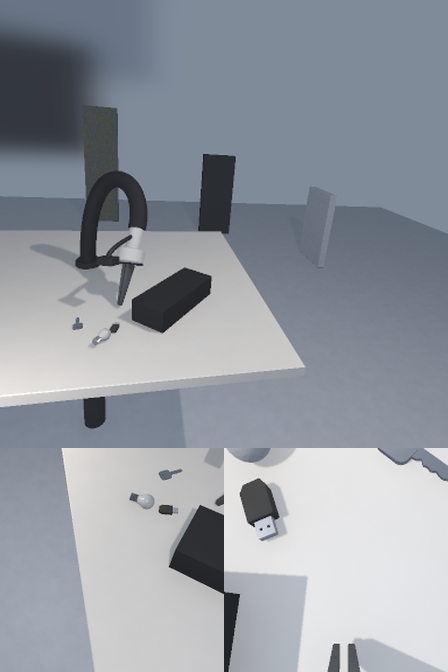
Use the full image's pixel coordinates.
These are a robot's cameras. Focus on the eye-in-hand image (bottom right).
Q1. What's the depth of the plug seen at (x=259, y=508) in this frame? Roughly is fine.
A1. 6 in.

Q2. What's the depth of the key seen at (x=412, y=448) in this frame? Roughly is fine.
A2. 6 in.

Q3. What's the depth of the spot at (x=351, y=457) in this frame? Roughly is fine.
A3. 6 in.

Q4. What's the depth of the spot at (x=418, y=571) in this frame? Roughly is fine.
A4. 5 in.

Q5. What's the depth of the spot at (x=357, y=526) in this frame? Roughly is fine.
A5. 6 in.

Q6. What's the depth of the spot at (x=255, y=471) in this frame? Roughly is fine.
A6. 7 in.

